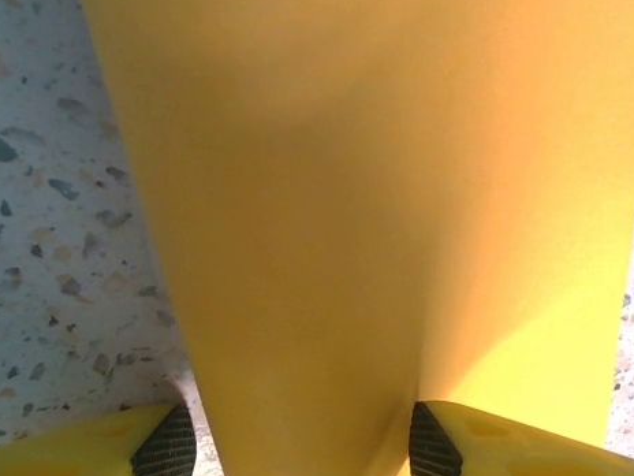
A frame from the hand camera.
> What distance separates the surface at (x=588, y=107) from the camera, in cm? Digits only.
9.3
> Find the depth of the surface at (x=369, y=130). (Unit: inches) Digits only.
3.1
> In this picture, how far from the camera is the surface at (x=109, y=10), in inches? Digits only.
2.4
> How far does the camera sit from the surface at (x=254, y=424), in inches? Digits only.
3.7
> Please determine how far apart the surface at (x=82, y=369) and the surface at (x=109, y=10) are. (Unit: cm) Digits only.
5.2
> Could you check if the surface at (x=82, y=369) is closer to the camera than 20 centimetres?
yes
